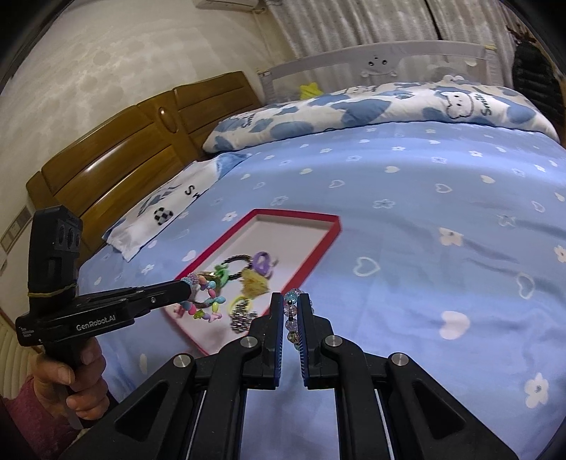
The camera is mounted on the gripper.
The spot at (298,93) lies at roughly 146.7cm from the camera.
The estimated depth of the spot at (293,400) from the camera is 17.5cm.
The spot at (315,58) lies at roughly 118.0cm from the camera.
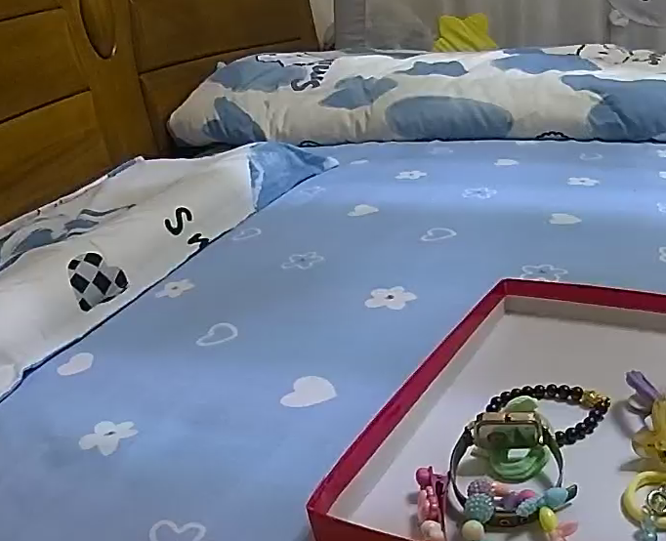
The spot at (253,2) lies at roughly 153.6cm from the camera.
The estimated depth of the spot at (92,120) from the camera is 107.9cm.
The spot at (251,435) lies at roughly 36.7cm from the camera.
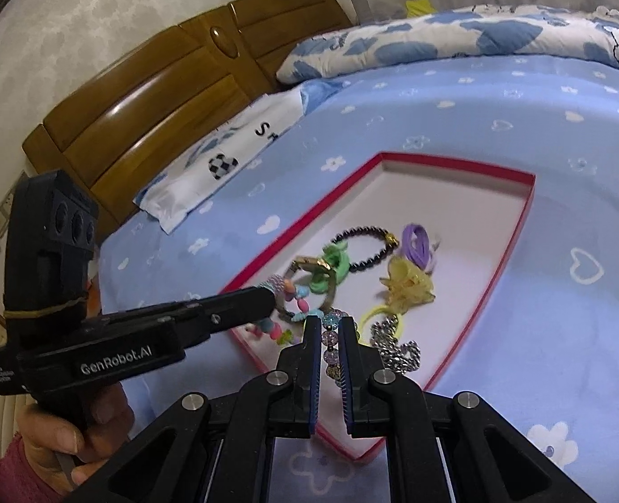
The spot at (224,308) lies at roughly 14.4cm from the camera.
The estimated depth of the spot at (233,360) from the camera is 24.0cm.
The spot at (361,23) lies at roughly 125.4cm from the camera.
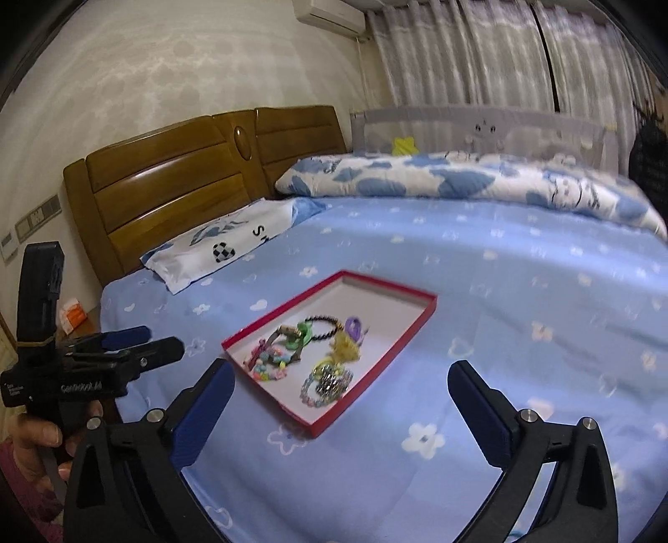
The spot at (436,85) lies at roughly 164.0cm from the camera.
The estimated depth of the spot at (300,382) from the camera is 31.6cm.
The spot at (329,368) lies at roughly 32.2cm from the camera.
